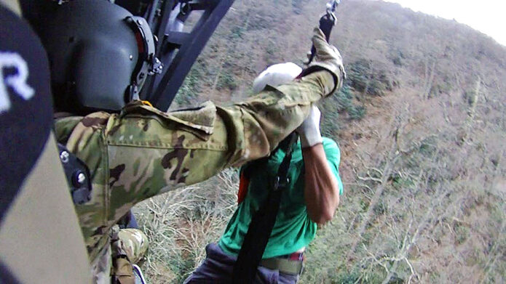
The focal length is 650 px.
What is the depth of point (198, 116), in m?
1.604
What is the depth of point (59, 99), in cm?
181.2
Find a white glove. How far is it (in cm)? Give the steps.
Position in the image: (310, 128)
Edge pixels: (306, 147), (315, 106)
Size in pixels = √((315 − 306)² + (147 − 106)²) = 42 px
Real size ≈ 13.8 cm
Depth = focal length × real size / size in pixels = 650 × 13.8 / 42 = 213.6 cm
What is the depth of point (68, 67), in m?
1.809
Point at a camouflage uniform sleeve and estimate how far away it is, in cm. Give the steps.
Position in the image: (178, 145)
Edge pixels: (91, 173), (331, 88)
Size in pixels = √((331 − 91)² + (173 − 88)²) = 255 px
Real size ≈ 61.4 cm
Depth = focal length × real size / size in pixels = 650 × 61.4 / 255 = 156.5 cm
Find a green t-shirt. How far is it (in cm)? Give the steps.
Position in the image: (290, 207)
Edge pixels: (236, 255), (333, 142)
Size in pixels = √((333 − 236)² + (255 − 142)²) = 149 px
Real size ≈ 55.0 cm
Depth = focal length × real size / size in pixels = 650 × 55.0 / 149 = 239.9 cm
